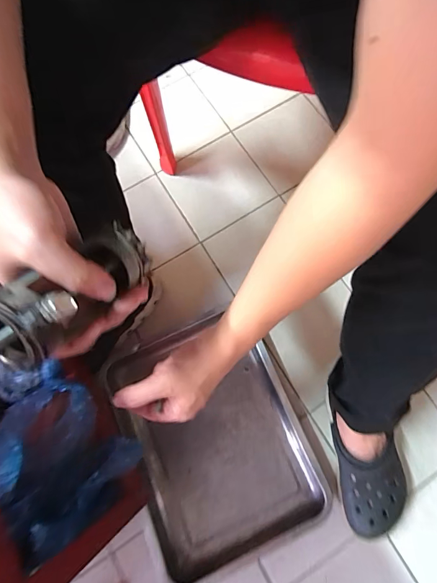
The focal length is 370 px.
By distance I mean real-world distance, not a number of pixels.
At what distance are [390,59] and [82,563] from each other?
50.5 centimetres

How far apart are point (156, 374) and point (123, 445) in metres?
0.263

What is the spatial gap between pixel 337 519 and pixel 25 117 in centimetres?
67.8

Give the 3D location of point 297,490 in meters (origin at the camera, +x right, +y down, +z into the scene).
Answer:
(0.138, 0.334, 0.634)

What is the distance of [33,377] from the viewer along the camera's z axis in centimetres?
63.4

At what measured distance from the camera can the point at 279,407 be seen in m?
0.673

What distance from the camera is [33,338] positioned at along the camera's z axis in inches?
8.39

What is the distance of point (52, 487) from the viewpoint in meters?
0.538

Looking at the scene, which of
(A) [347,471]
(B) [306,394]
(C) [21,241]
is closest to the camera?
(C) [21,241]

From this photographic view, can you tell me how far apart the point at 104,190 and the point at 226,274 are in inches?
13.60

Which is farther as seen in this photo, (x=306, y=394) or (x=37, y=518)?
(x=306, y=394)

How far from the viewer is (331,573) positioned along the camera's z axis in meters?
0.596

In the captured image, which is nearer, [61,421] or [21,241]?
[21,241]

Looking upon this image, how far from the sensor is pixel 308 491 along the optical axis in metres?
0.631

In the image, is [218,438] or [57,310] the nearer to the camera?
[57,310]

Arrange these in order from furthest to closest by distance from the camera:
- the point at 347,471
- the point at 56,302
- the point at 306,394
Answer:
1. the point at 306,394
2. the point at 347,471
3. the point at 56,302

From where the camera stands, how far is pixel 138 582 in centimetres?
63.2

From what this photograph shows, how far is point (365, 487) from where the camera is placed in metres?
0.564

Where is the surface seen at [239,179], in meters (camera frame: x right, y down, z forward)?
(0.051, -0.250, 0.801)

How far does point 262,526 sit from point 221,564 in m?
0.079

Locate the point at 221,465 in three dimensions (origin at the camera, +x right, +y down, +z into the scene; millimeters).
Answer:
(11, 298, 662)

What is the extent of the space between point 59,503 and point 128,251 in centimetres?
41.6

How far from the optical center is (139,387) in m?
0.363
